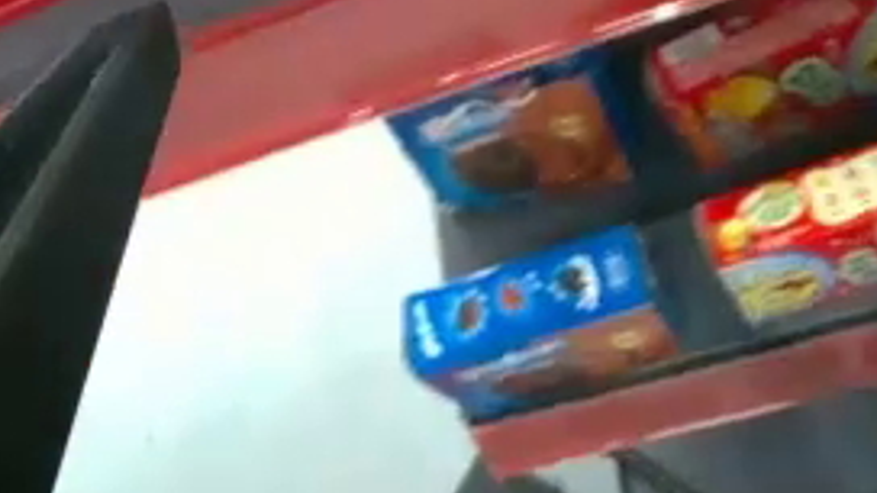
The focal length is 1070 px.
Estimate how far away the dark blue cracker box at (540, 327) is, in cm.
56.3
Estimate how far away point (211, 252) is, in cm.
128.3
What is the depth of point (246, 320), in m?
1.215
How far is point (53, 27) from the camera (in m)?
0.287
